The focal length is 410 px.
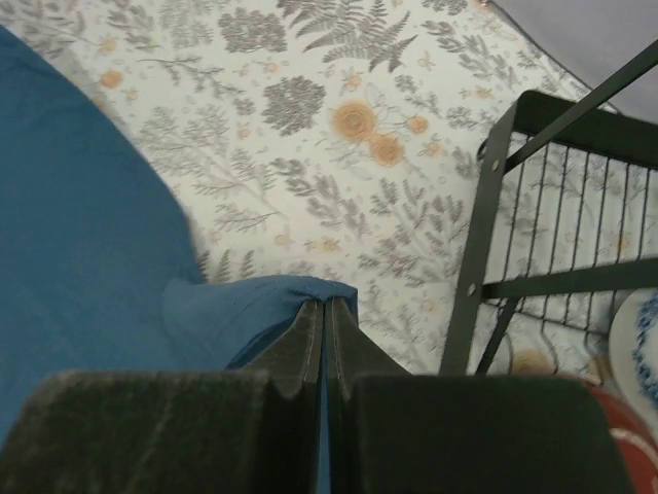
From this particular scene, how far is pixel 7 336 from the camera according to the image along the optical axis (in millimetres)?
317

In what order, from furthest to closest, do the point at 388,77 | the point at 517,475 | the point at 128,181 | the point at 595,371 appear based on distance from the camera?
the point at 388,77 > the point at 128,181 > the point at 595,371 > the point at 517,475

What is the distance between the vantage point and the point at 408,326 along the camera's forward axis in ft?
1.077

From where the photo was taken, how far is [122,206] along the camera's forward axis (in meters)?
0.344

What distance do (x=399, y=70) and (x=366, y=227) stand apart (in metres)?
0.158

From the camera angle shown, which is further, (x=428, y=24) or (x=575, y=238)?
(x=428, y=24)

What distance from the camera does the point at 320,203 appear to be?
0.353 meters

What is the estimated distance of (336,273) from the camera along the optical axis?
339 millimetres

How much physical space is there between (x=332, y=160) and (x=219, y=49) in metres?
0.161

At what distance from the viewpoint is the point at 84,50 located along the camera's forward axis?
394mm

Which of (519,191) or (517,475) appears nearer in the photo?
(517,475)

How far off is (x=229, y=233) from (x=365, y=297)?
0.129 m

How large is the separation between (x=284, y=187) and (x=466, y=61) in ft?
0.693

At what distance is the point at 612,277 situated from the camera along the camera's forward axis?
0.500 feet

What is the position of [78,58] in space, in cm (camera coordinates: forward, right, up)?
(39.3, -24.7, 19.0)

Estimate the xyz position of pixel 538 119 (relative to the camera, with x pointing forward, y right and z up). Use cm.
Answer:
(32.5, 17.0, 10.7)

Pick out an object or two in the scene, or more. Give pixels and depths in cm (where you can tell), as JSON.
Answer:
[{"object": "shirt", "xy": [236, 304]}, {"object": "black dish rack", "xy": [491, 226], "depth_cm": 27.5}]

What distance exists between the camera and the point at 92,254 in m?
0.333
